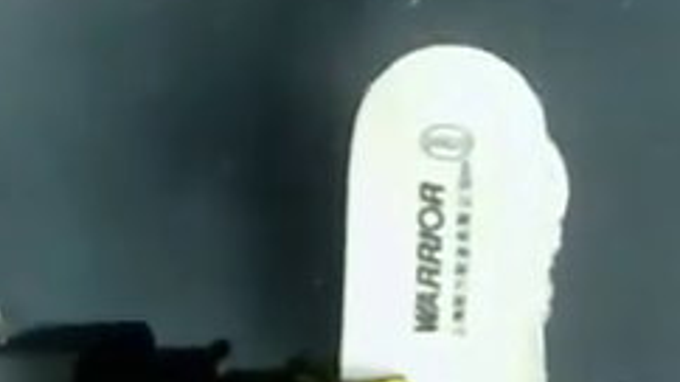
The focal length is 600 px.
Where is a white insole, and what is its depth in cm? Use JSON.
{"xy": [456, 181], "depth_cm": 19.3}
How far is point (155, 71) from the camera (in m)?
0.375
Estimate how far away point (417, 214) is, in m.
0.196
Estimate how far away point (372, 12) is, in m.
0.326
